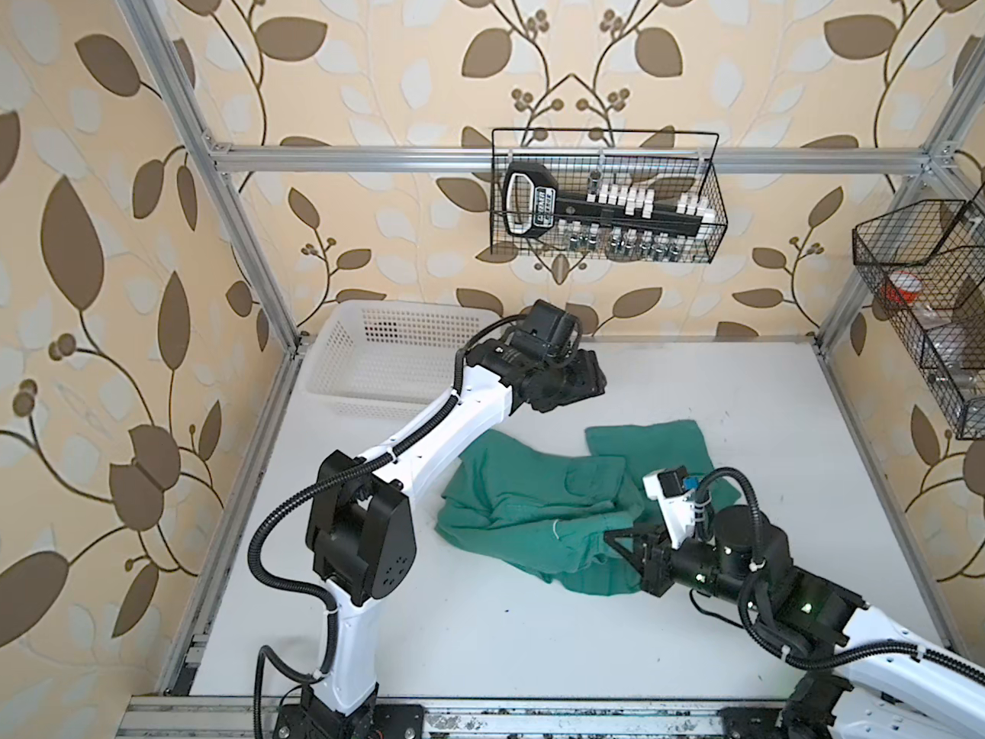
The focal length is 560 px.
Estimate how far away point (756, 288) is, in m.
1.17
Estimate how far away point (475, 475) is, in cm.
92.2
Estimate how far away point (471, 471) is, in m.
0.92
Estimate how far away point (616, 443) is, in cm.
105.4
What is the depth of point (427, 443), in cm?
55.2
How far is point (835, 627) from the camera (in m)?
0.55
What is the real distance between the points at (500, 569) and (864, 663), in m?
0.53
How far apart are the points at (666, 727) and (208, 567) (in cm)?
77.4
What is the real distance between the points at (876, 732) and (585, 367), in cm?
52.5
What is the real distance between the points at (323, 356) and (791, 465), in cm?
90.6
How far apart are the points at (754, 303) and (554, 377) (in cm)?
66.4
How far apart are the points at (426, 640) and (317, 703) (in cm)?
32.1
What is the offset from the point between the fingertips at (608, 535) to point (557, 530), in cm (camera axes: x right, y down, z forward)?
-6.8, -0.6, 0.6
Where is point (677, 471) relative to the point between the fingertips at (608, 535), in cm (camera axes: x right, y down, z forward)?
6.9, -9.7, -8.8
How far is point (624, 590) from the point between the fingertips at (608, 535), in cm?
16.7
